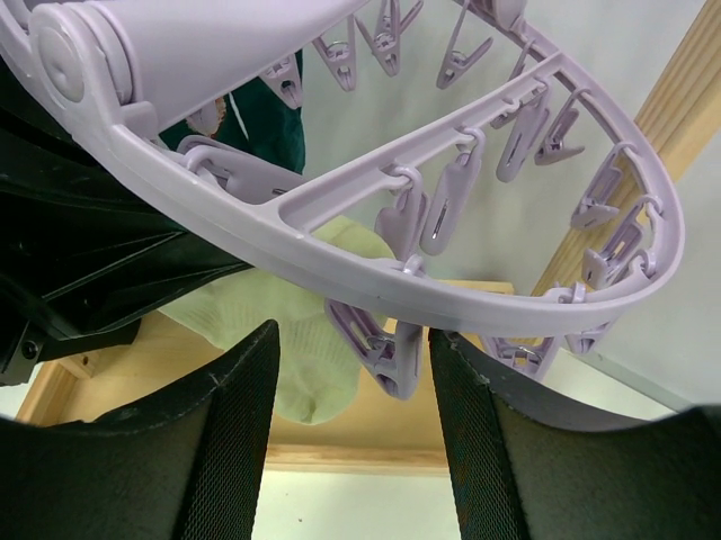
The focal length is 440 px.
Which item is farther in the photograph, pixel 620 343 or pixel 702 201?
pixel 620 343

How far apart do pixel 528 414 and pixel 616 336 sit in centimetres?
59.1

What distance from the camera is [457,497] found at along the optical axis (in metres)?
0.112

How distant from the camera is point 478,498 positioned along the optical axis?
9.2 cm

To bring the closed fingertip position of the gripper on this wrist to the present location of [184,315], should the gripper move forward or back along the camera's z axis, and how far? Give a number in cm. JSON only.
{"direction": "forward", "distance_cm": 5.9}

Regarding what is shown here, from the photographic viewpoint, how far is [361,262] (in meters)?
0.110

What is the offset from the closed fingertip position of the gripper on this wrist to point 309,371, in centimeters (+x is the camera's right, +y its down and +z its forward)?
(-2.3, 2.9, 7.1)

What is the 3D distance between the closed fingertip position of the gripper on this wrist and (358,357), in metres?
0.023

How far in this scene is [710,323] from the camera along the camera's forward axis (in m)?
0.486

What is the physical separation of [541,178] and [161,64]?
17.99 inches

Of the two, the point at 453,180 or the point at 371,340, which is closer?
the point at 371,340

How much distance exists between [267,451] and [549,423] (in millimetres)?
444

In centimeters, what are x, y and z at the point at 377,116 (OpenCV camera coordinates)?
(2.4, -19.5, 55.4)

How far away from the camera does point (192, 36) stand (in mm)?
117

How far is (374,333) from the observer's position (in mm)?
161

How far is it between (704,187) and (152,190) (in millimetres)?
476

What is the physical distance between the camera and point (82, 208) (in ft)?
0.431

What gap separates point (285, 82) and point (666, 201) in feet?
0.732

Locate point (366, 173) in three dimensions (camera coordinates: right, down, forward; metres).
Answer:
(0.003, -0.032, 0.145)

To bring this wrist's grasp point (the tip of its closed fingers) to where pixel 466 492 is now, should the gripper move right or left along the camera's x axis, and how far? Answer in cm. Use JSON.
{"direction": "right", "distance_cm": 2.7}

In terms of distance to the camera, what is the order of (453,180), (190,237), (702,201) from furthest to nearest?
(702,201) → (453,180) → (190,237)

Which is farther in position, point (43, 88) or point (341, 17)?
point (341, 17)

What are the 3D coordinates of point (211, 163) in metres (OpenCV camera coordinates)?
(-0.041, -0.030, 0.124)

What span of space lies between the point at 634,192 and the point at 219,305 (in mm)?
250

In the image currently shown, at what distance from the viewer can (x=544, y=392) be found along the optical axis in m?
0.089

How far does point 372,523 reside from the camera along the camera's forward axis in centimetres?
46.0

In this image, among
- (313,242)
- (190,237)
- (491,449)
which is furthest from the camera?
(190,237)
